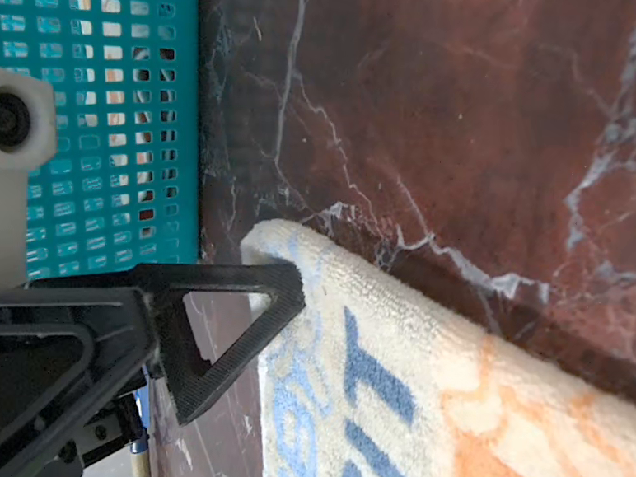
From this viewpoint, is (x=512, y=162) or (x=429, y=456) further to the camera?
(x=429, y=456)

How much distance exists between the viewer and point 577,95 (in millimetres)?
107

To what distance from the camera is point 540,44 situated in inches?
4.50

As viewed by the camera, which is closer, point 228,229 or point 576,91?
point 576,91

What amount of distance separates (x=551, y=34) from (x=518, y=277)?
5.3 cm

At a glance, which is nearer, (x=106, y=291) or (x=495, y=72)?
(x=495, y=72)

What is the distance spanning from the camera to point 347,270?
0.641 ft

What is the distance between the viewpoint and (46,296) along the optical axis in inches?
6.06

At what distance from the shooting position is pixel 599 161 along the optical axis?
104mm

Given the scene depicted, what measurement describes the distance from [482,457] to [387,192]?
0.080 meters

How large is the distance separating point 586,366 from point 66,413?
0.398ft

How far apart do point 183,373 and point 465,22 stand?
18.5 cm

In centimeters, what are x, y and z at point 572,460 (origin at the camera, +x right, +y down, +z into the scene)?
(5.4, 4.4, 11.1)

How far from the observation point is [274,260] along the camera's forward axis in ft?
0.820

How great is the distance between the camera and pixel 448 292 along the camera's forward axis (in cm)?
15.5

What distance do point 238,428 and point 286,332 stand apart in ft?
0.444

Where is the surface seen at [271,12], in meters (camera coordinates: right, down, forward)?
(-0.017, -0.090, 0.245)

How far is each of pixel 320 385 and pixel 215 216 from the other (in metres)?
0.157

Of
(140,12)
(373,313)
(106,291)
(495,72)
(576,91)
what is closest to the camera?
(576,91)

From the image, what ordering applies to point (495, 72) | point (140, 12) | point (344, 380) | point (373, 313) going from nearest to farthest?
1. point (495, 72)
2. point (373, 313)
3. point (344, 380)
4. point (140, 12)

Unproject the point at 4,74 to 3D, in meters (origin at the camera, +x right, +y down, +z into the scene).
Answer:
(-0.102, -0.053, 0.218)

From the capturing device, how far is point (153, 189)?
351mm

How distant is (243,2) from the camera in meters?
0.274
